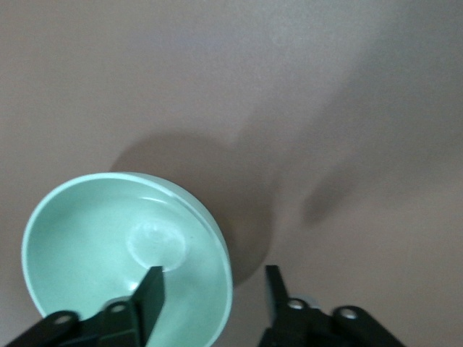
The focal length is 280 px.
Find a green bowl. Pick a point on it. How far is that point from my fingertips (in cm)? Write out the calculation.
Where the fingertips would meet: pixel (214, 276), depth: about 16.4 cm
Green bowl: pixel (102, 228), depth: about 19.1 cm
Forward = object depth - fingertip depth = 19.1 - 16.4 = 2.7 cm
Right of the fingertips: about -7.9 cm
Down from the fingertips: about -2.3 cm
Total distance = sqrt(forward^2 + right^2 + down^2) = sqrt(2.7^2 + (-7.9)^2 + (-2.3)^2) = 8.7 cm
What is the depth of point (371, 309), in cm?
21.0
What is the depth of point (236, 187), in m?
0.203
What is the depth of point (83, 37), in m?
0.193
